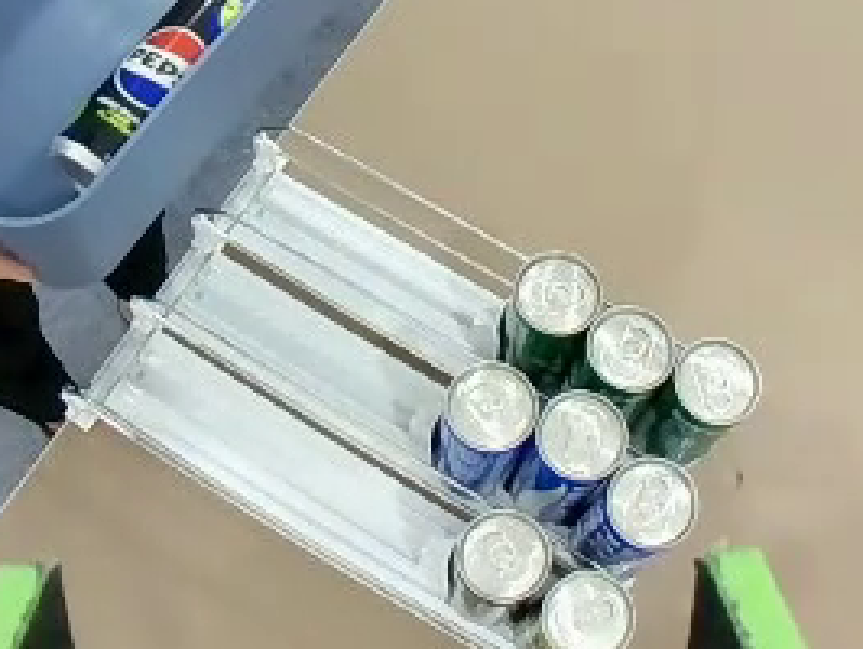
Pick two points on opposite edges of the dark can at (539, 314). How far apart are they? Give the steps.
True size ≈ 4.6 cm
Opposite edges: (511, 302), (585, 335)
Size in the image = √((585 − 511)² + (335 − 302)²) = 81 px
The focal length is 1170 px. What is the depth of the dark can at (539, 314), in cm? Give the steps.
Depth = focal length × true size / size in the image = 1170 × 4.6 / 81 = 66.4 cm
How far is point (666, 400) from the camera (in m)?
0.656
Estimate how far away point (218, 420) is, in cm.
76.7
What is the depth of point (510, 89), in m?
0.886
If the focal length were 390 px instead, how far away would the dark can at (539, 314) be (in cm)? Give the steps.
Depth = focal length × true size / size in the image = 390 × 4.6 / 81 = 22.1 cm
